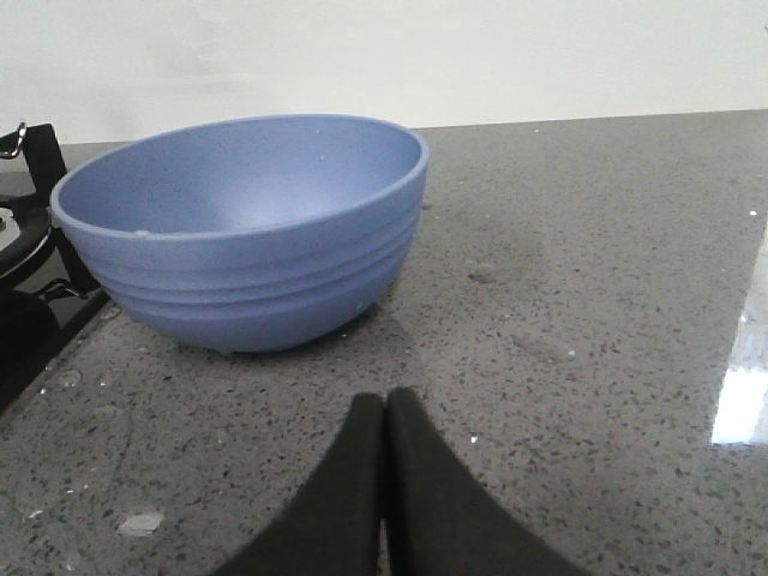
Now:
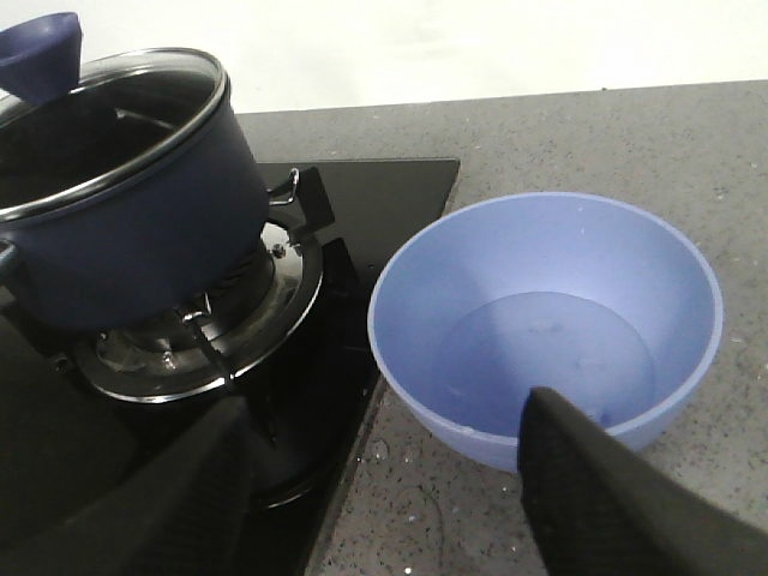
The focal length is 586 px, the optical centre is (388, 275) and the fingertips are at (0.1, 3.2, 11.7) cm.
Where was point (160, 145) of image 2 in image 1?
out of view
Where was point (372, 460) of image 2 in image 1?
[56, 388]
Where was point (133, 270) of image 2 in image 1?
out of view
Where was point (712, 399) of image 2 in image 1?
[444, 299]
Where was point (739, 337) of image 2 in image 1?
[472, 260]
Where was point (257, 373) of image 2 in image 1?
out of view
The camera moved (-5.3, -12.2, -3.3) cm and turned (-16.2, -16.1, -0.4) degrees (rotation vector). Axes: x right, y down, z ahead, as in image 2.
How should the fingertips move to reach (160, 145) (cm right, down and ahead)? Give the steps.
In image 1: out of view, so can't triangulate
Depth by eye ~ 27.6 cm
Right of the camera = (x - centre x) * depth / focal length = (160 - 388) * 27.6 / 586 = -10.7 cm
Down from the camera = (y - centre y) * depth / focal length = (145 - 275) * 27.6 / 586 = -6.1 cm
Offset = (right, down, depth) - fingertips = (-10.7, -6.1, 27.6) - (0.1, 3.2, 11.7) = (-10.8, -9.3, 15.9) cm
Between the fingers? no
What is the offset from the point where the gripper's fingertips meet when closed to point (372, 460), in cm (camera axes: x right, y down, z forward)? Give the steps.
In image 1: (56, 388)
Lens distortion: small
Without the rotation = (56, 388) rotated by (16.2, 16.1, 0.4) degrees = (251, 215)
Disparity in y = 215 - 460 = -245 px
Pixels from centre = 215 - 275 = -60 px
Depth = (focal length * move down - pixels from centre * move ahead) / disparity = (586 * (-12.2) - (-60) * (-3.3)) / (-245) = (-7149.2 - 198) / (-245) = -7347.2 / (-245) = 30.0 cm
Right of the camera = (x - centre x) * depth / focal length = (372 - 388) * 30.0 / 586 = -0.8 cm
Down from the camera = (y - centre y) * depth / focal length = (460 - 275) * 30.0 / 586 = 9.5 cm
Offset = (right, down, depth) - fingertips = (-0.8, 9.5, 30.0) - (0.1, 3.2, 11.7) = (-0.9, 6.3, 18.3) cm
Between the fingers? no
